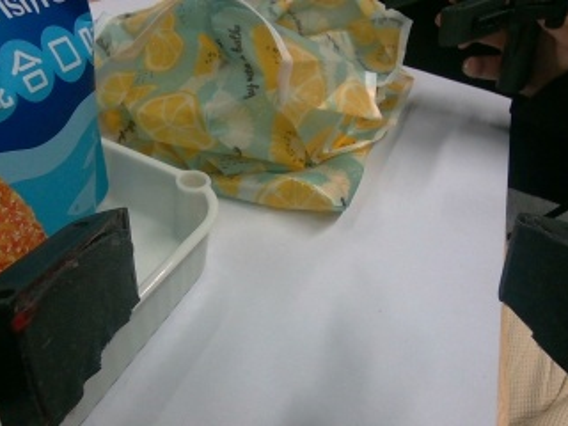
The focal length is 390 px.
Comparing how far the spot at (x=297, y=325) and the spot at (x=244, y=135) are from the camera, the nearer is the spot at (x=297, y=325).
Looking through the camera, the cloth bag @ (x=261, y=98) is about 188 mm away.
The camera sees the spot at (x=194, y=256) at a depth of 166 mm.
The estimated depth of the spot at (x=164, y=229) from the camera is 204 mm.
